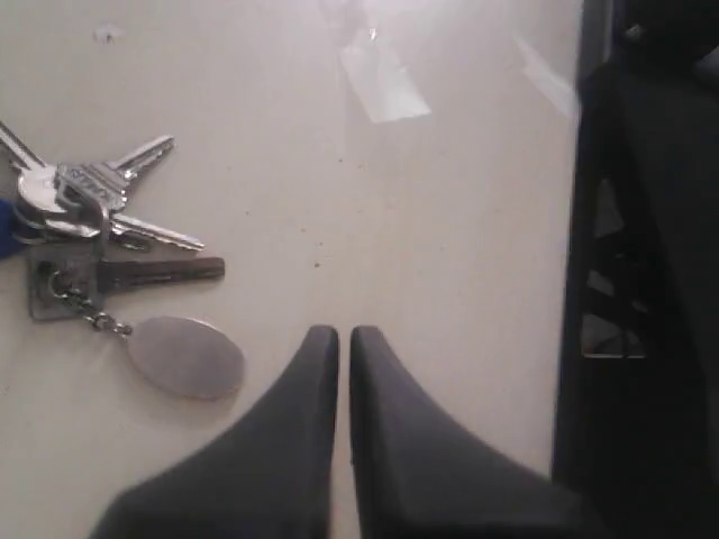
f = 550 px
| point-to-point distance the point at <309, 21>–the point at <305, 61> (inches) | 1.0 |
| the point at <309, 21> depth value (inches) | 10.5 |
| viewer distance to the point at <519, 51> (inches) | 11.9 |
